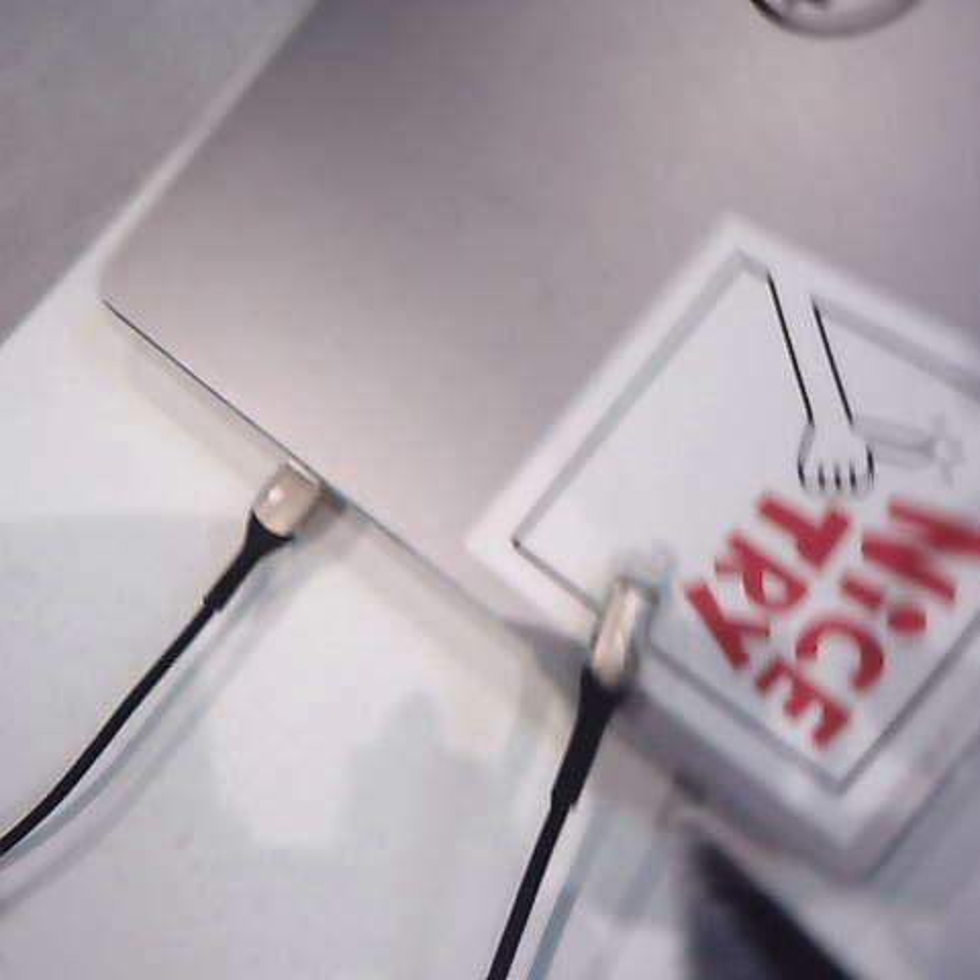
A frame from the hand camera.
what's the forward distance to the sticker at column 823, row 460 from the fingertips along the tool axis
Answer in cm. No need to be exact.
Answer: 10 cm
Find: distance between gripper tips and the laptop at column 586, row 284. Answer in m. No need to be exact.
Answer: 0.15 m
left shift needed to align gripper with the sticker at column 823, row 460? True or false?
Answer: False
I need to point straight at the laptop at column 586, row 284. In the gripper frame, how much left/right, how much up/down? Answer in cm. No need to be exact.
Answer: 5 cm right; 2 cm up
